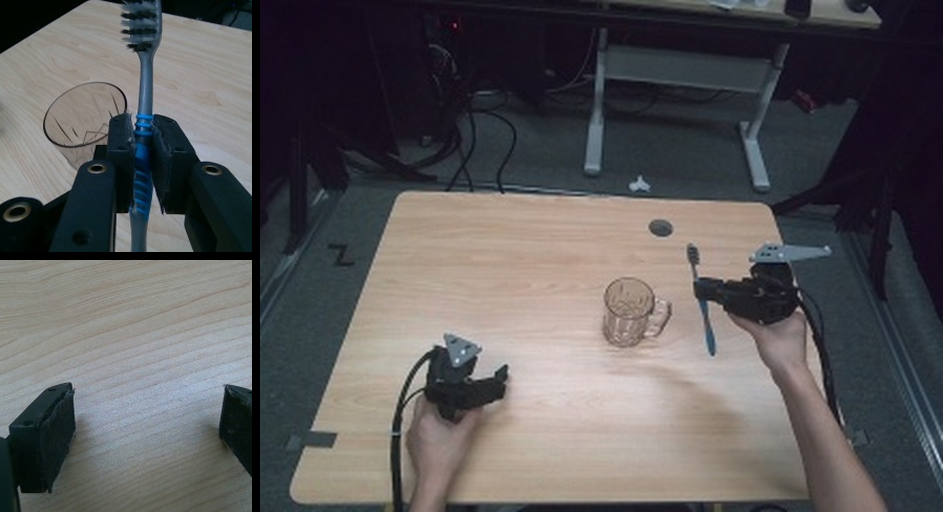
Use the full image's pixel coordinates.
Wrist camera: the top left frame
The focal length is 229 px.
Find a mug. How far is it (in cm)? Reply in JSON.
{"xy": [81, 126], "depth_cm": 24.6}
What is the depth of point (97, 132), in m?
0.26
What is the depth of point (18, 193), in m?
0.28
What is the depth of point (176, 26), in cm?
44.7
